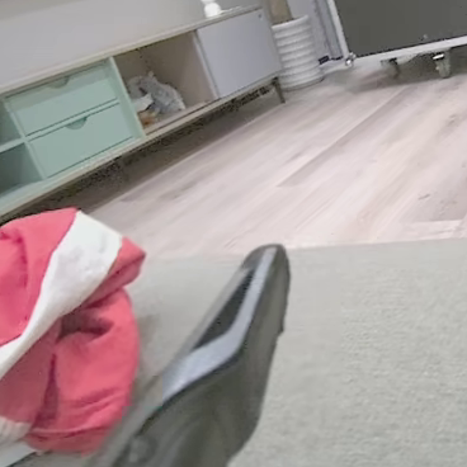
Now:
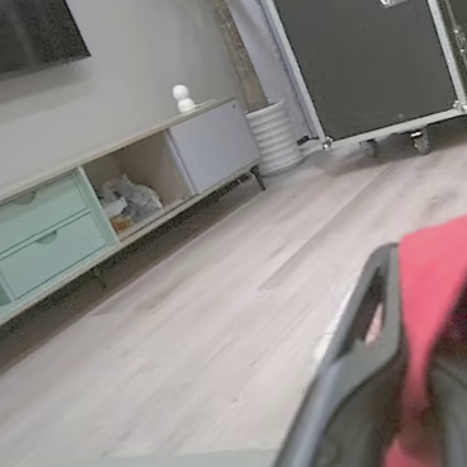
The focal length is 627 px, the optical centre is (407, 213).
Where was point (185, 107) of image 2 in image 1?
[212, 11]
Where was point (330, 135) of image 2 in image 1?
[353, 51]
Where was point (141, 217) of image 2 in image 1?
[165, 115]
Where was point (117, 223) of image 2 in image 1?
[143, 118]
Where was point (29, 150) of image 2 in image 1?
[61, 39]
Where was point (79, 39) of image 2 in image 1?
out of view
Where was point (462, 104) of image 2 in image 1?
out of view
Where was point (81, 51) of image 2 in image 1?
out of view
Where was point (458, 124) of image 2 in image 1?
out of view
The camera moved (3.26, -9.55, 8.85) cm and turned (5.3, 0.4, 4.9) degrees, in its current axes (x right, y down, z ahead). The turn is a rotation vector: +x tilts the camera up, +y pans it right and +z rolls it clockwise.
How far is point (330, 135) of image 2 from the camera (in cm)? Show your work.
Same point in image 1: (353, 51)
Lens distortion: small
Without the rotation = (353, 51) rotated by (-5.3, -0.4, -4.9) degrees = (339, 117)
Disparity in y = 117 - 135 = -18 px
Pixels from centre = 117 - 213 = -96 px
Depth = (focal length · move down - pixels from centre · move ahead) / disparity = (627 · (-9.55) - (-96) · 8.85) / (-18) = (-5987.85 - (-849.6)) / (-18) = -5138.25 / (-18) = 285.5 cm
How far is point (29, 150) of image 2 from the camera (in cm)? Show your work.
Same point in image 1: (61, 39)
Lens distortion: small
Without the rotation = (61, 39) rotated by (-5.3, -0.4, -4.9) degrees = (51, 129)
Disparity in x = 51 - 29 = 22 px
Pixels from centre = 51 - 407 = -356 px
Depth = (focal length · move right - pixels from centre · move ahead) / disparity = (627 · 3.26 - (-356) · 8.85) / 22 = (2044.02 - (-3150.6)) / 22 = 5194.62 / 22 = 236.1 cm
